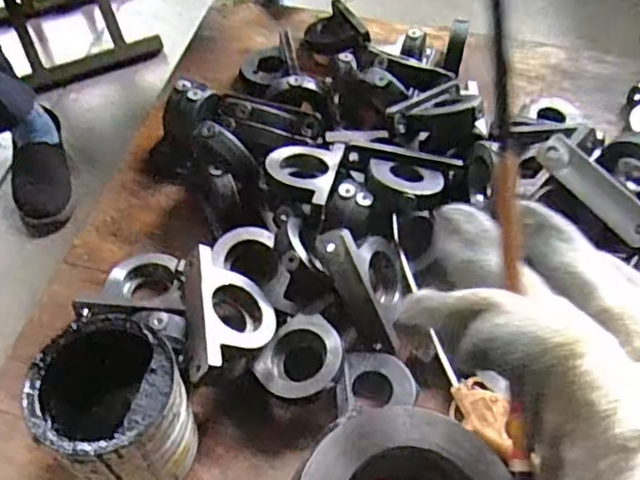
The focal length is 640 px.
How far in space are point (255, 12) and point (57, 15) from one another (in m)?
0.44

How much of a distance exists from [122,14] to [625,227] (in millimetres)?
1052

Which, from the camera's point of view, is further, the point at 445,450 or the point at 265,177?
the point at 265,177

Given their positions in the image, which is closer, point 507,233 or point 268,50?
point 507,233

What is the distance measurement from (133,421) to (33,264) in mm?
514

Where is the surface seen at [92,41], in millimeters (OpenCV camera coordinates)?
(-457, -397, 1285)

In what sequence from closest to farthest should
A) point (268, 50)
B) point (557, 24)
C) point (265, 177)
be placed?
point (265, 177) → point (268, 50) → point (557, 24)

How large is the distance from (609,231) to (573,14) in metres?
0.87

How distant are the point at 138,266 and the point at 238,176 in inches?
6.37

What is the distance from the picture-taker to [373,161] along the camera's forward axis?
2.582 ft

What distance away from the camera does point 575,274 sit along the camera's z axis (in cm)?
23.2

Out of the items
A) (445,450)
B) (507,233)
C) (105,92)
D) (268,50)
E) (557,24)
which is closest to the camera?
(507,233)

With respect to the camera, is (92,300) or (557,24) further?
(557,24)

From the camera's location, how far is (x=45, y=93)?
114.7 centimetres

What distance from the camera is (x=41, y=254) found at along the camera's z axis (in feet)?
3.15

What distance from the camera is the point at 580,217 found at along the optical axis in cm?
71.4

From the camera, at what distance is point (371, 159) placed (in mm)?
787

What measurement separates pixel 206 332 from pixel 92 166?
1.799 ft

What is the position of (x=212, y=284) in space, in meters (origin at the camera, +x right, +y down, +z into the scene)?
(-0.111, 0.046, 0.667)

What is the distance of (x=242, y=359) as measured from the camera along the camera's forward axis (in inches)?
27.25

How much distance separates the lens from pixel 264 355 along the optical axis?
0.68 meters

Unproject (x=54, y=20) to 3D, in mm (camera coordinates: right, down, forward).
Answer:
(-521, -430, 1258)

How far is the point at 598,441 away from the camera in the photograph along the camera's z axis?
0.18 meters
